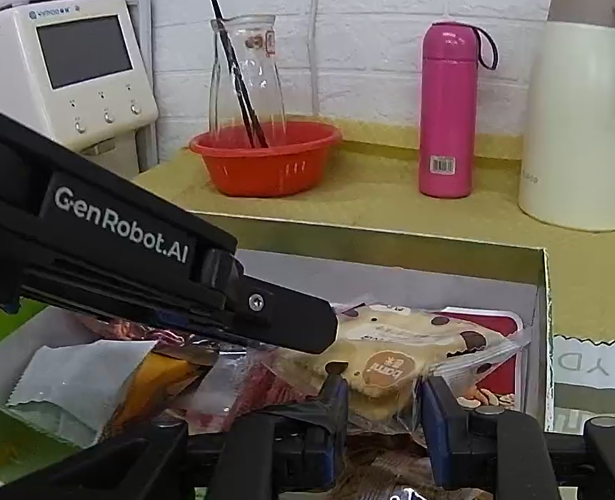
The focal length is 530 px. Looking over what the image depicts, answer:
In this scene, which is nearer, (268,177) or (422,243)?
(422,243)

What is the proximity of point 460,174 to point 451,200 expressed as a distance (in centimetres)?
3.1

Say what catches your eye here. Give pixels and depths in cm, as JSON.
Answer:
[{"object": "wrapped chocolate-chip cake", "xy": [419, 346], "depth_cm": 16.5}]

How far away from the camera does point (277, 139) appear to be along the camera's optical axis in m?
0.628

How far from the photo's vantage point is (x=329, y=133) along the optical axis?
0.659 metres

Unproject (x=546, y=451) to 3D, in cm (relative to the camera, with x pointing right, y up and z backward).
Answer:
(3.8, -3.3, -7.6)

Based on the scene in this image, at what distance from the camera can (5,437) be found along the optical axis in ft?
0.617

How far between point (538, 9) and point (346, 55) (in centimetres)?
25.3

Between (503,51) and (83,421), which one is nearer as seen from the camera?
(83,421)

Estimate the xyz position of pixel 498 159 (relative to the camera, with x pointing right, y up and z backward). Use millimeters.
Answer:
(227, 110, -607)

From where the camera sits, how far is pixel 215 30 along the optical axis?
57.6 centimetres

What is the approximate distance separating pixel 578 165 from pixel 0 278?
0.500 metres

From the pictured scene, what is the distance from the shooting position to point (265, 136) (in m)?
0.626

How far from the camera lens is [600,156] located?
45.5cm

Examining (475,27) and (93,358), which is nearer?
(93,358)

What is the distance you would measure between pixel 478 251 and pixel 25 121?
0.635m

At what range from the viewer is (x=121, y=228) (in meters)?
0.100

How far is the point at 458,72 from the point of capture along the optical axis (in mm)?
538
